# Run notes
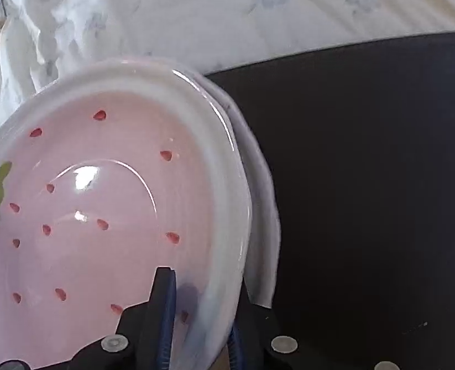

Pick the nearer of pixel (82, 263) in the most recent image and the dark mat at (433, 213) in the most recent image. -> Going with the dark mat at (433, 213) in the most recent image.
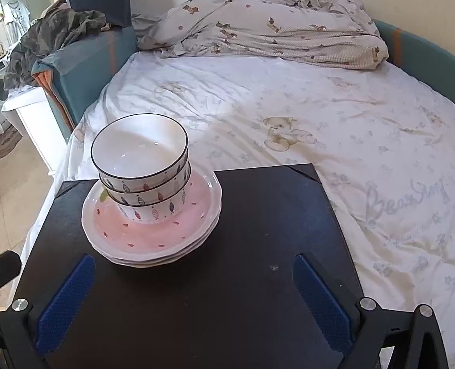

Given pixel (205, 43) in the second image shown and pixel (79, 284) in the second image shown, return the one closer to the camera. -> Pixel (79, 284) in the second image shown is closest.
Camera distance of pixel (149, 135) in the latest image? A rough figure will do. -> Estimated at 30 cm.
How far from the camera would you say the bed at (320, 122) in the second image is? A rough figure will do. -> That's 52 cm.
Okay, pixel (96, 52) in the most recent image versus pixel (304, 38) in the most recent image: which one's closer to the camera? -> The nearer one is pixel (96, 52) in the most recent image.
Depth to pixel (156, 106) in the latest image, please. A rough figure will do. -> The depth is 59 cm.
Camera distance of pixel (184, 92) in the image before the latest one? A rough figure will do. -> It's roughly 14 cm from the lens.
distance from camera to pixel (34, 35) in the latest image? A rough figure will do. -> It's about 52 cm away.
